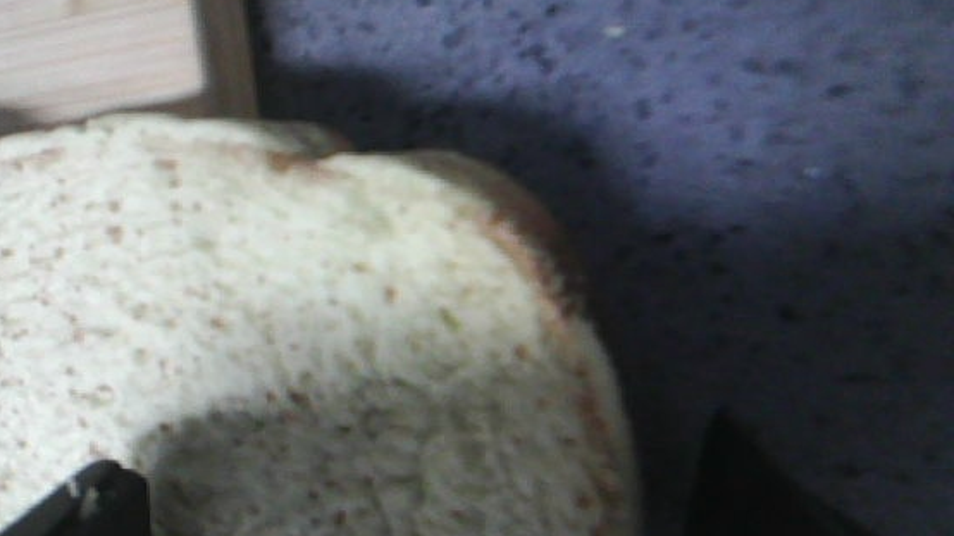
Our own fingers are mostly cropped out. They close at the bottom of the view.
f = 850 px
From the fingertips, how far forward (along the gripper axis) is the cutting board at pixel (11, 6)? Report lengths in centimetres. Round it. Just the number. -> 6
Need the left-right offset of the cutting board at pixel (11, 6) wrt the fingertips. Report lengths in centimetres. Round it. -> left 7
